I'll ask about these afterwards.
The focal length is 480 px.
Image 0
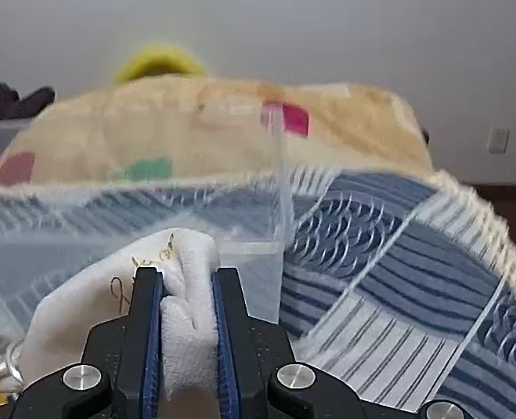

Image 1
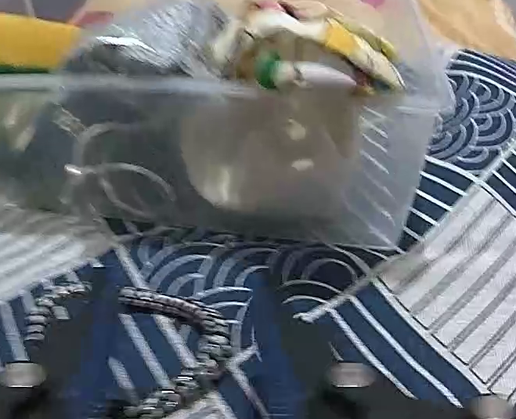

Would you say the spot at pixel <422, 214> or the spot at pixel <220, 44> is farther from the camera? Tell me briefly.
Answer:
The spot at pixel <422, 214> lies farther out.
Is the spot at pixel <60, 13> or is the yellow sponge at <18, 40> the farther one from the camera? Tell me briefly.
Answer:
The spot at pixel <60, 13> is further away.
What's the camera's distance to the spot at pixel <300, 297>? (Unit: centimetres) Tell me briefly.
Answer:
Around 17.3 centimetres.
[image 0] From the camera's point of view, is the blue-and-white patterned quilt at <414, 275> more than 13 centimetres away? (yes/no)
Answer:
yes
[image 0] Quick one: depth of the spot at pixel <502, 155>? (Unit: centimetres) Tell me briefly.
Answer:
176.2 centimetres from the camera.
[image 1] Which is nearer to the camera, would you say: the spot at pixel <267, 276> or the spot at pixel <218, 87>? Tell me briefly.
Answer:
The spot at pixel <218, 87>.
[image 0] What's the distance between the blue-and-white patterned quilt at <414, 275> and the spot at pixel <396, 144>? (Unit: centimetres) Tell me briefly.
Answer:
approx 57.9 centimetres
